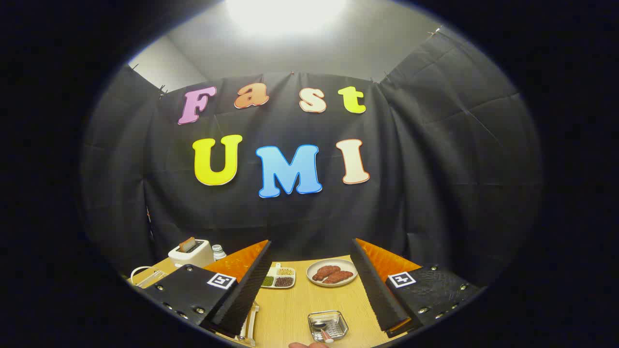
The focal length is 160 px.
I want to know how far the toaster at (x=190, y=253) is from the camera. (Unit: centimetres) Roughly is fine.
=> Roughly 37 centimetres from the viewpoint.
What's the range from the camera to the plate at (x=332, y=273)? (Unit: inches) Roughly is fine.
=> Looks like 20 inches.
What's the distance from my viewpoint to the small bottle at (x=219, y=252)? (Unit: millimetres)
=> Maybe 411 millimetres.
